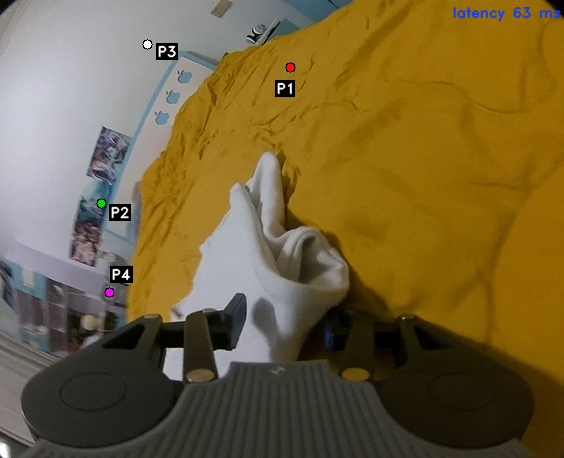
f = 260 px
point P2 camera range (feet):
5.9
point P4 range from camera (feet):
5.8
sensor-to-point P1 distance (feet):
1.5
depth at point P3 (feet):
4.3
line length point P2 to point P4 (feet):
2.4
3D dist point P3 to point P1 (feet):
5.4
